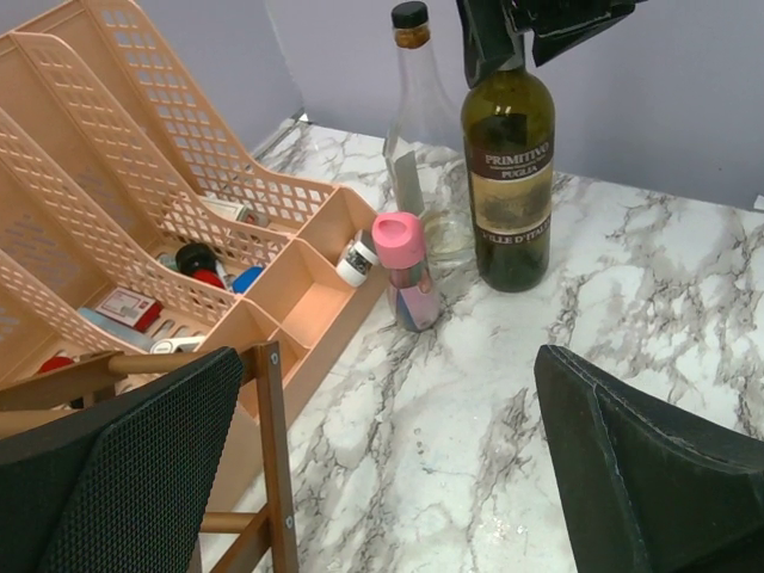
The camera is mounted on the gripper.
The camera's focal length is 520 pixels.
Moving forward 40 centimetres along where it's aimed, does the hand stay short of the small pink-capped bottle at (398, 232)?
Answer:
No.
